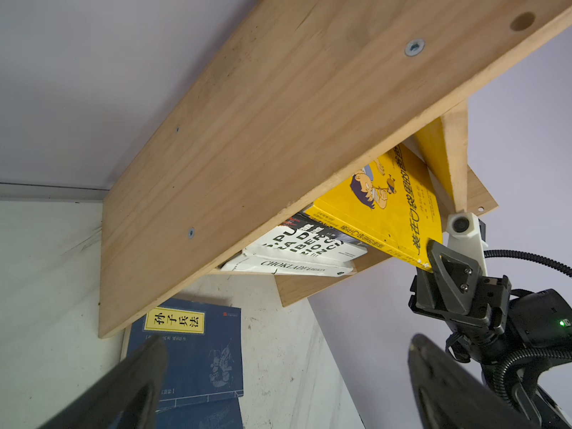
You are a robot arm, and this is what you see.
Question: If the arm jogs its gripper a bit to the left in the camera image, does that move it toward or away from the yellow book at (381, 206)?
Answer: away from

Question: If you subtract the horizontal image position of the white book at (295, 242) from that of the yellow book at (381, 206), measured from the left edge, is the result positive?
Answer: yes

